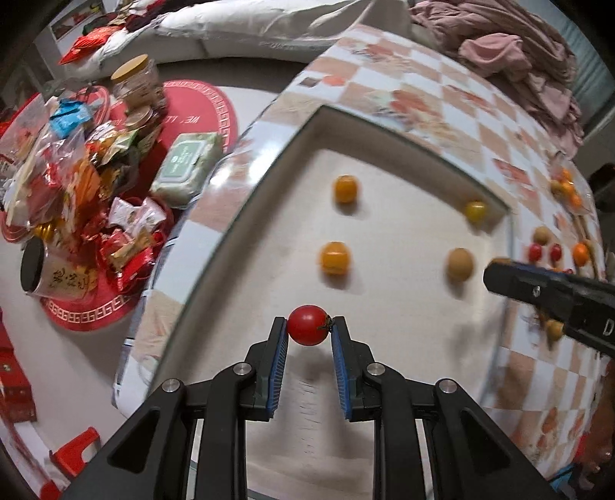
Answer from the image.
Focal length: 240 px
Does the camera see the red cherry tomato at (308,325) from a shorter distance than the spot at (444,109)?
yep
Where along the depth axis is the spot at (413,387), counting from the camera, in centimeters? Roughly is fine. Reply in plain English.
The spot at (413,387) is at a depth of 7 cm.
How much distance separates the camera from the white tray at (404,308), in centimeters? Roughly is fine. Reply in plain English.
Measured from the camera, the white tray at (404,308) is 16 cm away.
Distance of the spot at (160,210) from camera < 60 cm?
yep
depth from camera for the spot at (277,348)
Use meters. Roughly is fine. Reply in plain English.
The distance between the lens and the spot at (277,348) is 0.10 m.
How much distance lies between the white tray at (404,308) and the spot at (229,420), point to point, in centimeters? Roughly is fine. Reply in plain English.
From the white tray at (404,308) to the spot at (229,420) it is 14 cm.
